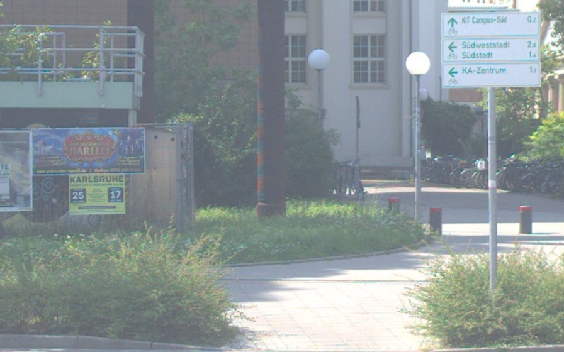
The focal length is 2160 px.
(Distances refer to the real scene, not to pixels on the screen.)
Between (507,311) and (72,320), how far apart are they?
448 centimetres

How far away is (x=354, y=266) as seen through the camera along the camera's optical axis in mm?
30304

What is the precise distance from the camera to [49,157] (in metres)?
32.3

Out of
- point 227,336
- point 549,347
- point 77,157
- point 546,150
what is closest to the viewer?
point 549,347

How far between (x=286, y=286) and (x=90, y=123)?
7.07 metres

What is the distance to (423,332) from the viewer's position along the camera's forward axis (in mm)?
22691

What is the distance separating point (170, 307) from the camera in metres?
21.9

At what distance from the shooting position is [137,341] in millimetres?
21664

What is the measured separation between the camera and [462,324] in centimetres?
2170

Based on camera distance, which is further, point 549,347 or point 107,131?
point 107,131

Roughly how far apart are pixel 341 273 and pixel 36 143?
5.67 meters

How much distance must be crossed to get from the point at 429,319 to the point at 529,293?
6.41 ft

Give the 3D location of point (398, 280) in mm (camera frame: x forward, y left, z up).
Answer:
(27977, -1509, -1345)

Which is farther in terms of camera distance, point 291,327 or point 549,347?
point 291,327

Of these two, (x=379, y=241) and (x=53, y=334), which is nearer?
(x=53, y=334)

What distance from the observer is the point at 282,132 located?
3970 centimetres

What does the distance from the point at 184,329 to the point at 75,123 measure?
38.5 ft

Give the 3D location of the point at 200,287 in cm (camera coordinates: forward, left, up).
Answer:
(2228, 84, -115)

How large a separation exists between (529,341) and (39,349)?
4.88m

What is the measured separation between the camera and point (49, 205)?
32298mm

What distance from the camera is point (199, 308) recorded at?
21999 millimetres

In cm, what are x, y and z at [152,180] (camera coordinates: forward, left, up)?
(3379, 202, -7)

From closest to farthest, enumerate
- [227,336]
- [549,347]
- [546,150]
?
[549,347], [227,336], [546,150]
